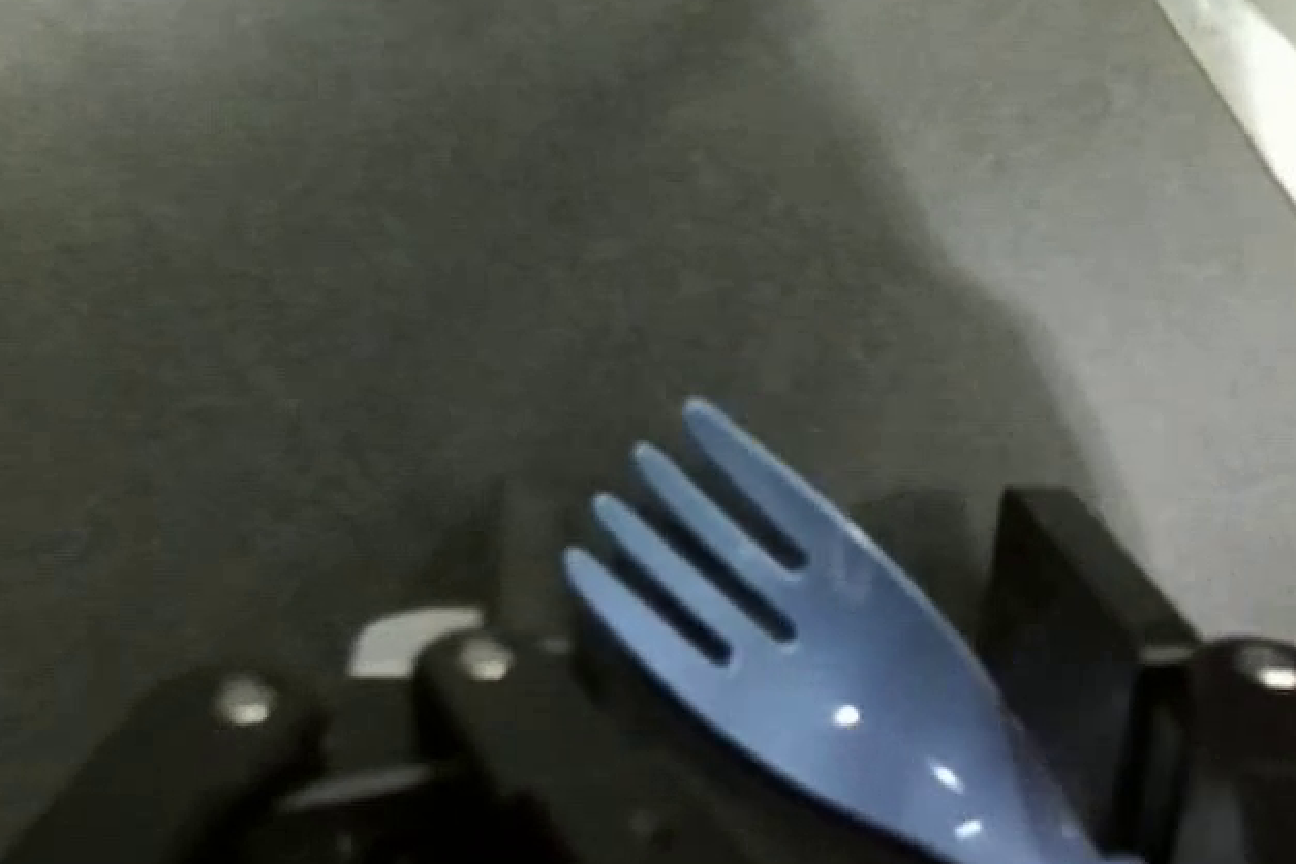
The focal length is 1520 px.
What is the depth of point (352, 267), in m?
0.169
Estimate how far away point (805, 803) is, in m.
0.163
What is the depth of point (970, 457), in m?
0.176
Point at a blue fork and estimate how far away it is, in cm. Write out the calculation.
Pixel: (860, 701)
Edges: (802, 788), (943, 620)
Apparent span = sqrt((943 - 802)**2 + (788 - 620)**2) = 219 px
Real span ~ 2.3 cm
Depth = focal length * real span / apparent span = 1520 * 2.3 / 219 = 16.0 cm
